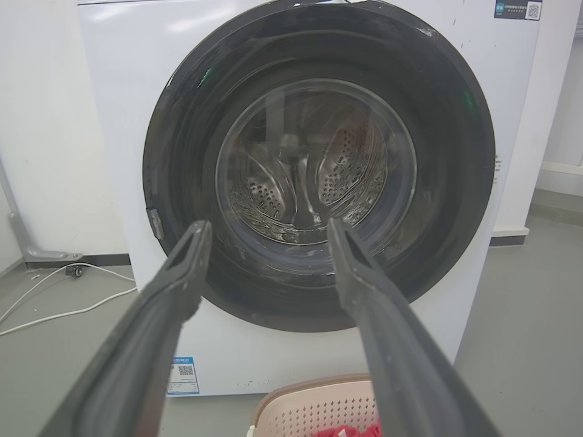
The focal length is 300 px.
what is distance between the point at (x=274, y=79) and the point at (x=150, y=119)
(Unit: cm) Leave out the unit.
17.3
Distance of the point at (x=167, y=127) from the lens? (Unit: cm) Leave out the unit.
37.9
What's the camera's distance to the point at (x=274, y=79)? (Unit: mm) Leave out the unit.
388
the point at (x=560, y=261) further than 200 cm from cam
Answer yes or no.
no
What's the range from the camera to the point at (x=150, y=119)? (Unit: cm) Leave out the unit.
37.7
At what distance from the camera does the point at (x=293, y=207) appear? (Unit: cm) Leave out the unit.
53.5
